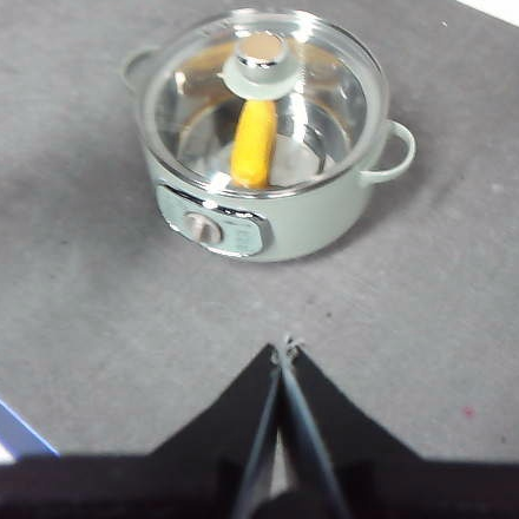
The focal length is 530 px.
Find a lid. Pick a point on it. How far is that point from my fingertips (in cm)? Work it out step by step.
Where the fingertips would meet: pixel (286, 355), depth ≈ 13.4 cm
Lid: pixel (268, 78), depth ≈ 45.0 cm
Forward = object depth - fingertip depth = 45.0 - 13.4 = 31.6 cm
Right of the fingertips ≈ -1.5 cm
Down from the fingertips ≈ -17.4 cm
Total distance = √(forward² + right² + down²) = √(31.6² + (-1.5)² + (-17.4)²) = 36.1 cm
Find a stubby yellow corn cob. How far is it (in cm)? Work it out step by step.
Location: (249, 159)
Edges: (234, 140), (273, 146)
Span in the image = √((273 - 234)² + (146 - 140)²) = 39 px
Actual span ≈ 4.0 cm
Depth = focal length · actual span / span in the image = 530 · 4.0 / 39 = 54.4 cm
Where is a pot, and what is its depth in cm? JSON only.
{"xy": [291, 63], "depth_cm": 45.5}
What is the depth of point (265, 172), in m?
0.538
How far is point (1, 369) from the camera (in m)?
0.514
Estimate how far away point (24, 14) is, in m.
0.758
